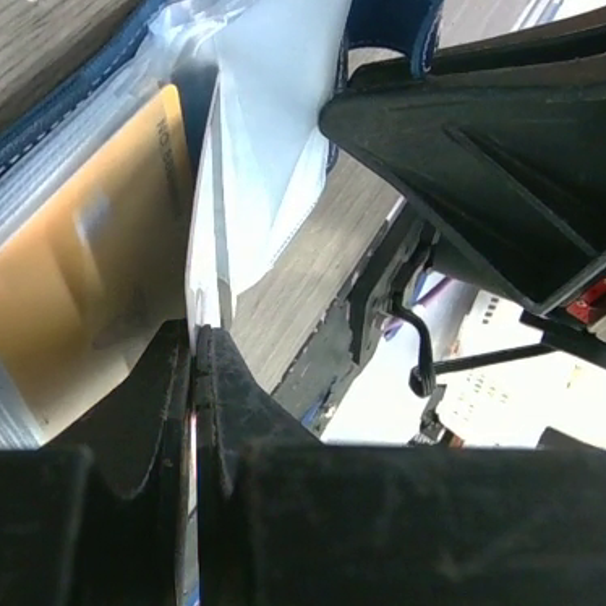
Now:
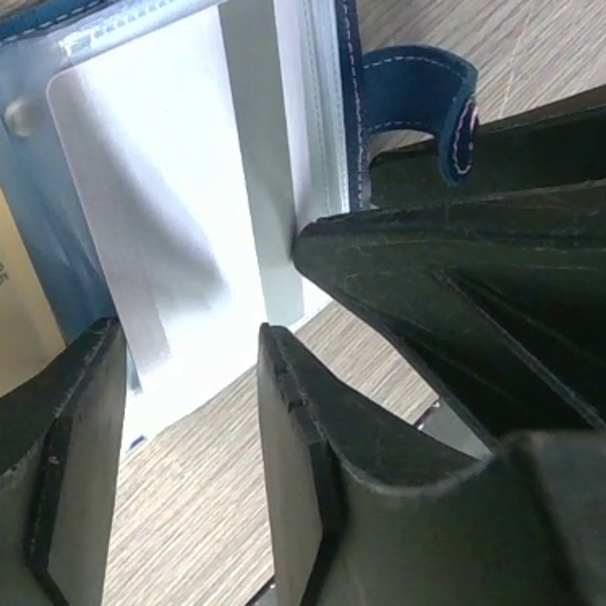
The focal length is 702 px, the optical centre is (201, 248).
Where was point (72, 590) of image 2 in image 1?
on the gripper
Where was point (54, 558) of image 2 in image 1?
on the gripper
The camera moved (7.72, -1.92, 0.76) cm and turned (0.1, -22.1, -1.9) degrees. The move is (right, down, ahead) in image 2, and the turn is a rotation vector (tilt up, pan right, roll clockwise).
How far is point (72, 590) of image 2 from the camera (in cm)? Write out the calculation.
Match in image 1: it moves with the camera, so can't triangulate
Depth: about 8.4 cm
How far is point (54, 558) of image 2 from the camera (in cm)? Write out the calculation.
Match in image 1: it moves with the camera, so can't triangulate
Depth: about 7.4 cm
